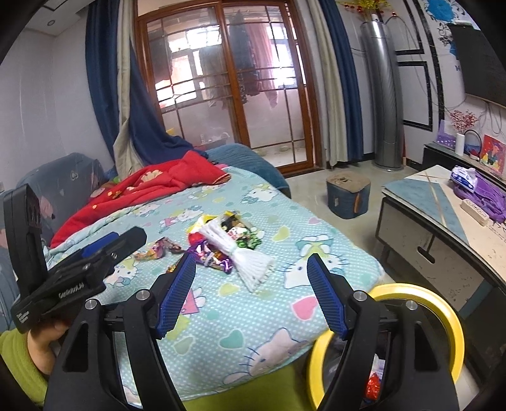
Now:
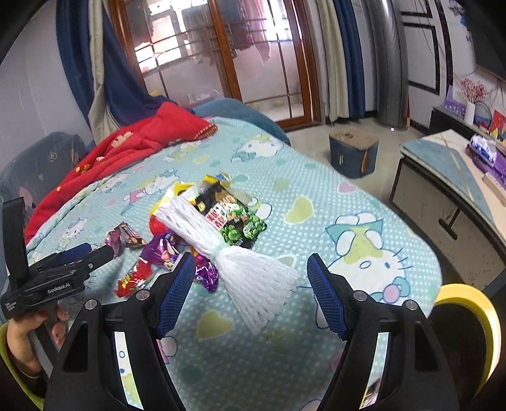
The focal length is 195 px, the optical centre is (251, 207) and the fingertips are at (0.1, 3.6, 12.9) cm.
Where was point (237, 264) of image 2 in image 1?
[244, 255]
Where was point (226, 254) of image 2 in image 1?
[239, 251]
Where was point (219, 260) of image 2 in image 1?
[235, 254]
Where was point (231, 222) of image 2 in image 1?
[241, 238]
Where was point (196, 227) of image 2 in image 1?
[223, 237]
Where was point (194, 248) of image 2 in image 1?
[219, 249]
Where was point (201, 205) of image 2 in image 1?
[224, 227]
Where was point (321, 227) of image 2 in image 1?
[293, 242]
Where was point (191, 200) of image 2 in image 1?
[218, 224]
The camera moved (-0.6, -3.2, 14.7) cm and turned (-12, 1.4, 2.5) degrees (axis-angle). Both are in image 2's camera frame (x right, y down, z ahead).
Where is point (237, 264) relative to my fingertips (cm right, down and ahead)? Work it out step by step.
Same point in image 1: (244, 255)
Lens distortion: small
With the camera's turn undone = (244, 255) rotated by (12, -1.4, -2.5) degrees = (241, 214)
Disparity in y = 214 - 264 = -50 px
Pixels from centre = 214 - 207 = 7 px
Depth = (focal length * move down - pixels from centre * move ahead) / disparity = (195 * (-3.2) - 7 * 14.7) / (-50) = (-624 - 102.9) / (-50) = -726.9 / (-50) = 14.5 cm
Right of the camera: about -1.1 cm
Down from the camera: about 4.4 cm
Offset = (right, down, depth) - fingertips = (-1.1, 4.4, 14.5) - (0.1, 3.6, 12.9) = (-1.2, 0.8, 1.6) cm
Between the fingers? maybe
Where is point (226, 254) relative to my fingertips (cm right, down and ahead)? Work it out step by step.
Same point in image 1: (239, 251)
Lens distortion: small
With the camera's turn undone = (239, 251) rotated by (12, -1.4, -2.5) degrees = (236, 210)
Disparity in y = 210 - 254 = -44 px
Pixels from centre = 210 - 207 = 3 px
Depth = (focal length * move down - pixels from centre * move ahead) / disparity = (195 * (-3.2) - 3 * 14.7) / (-44) = (-624 - 44.1) / (-44) = -668.1 / (-44) = 15.2 cm
Right of the camera = (x - centre x) * depth / focal length = (226 - 251) * 15.2 / 195 = -1.9 cm
Down from the camera = (y - centre y) * depth / focal length = (254 - 207) * 15.2 / 195 = 3.7 cm
Offset = (right, down, depth) - fingertips = (-1.9, 3.7, 15.2) - (0.1, 3.6, 12.9) = (-2.0, 0.1, 2.3) cm
Between the fingers? no
